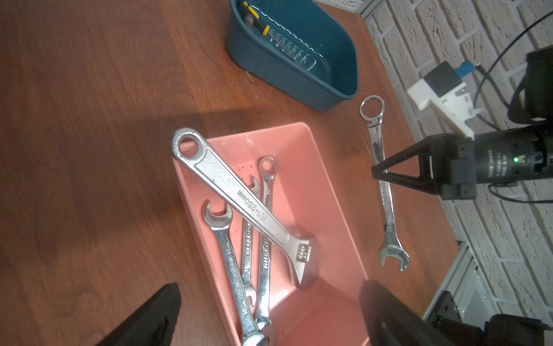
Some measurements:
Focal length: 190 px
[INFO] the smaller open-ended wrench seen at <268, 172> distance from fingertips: 20.4 cm.
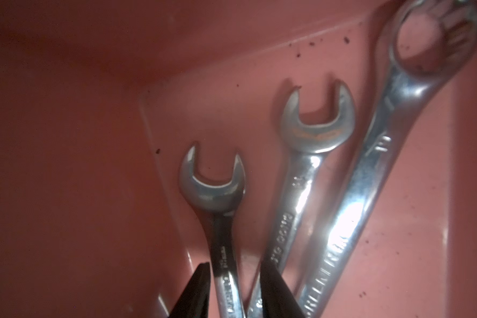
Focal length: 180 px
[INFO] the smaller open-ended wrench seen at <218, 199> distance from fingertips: 3.4 cm.
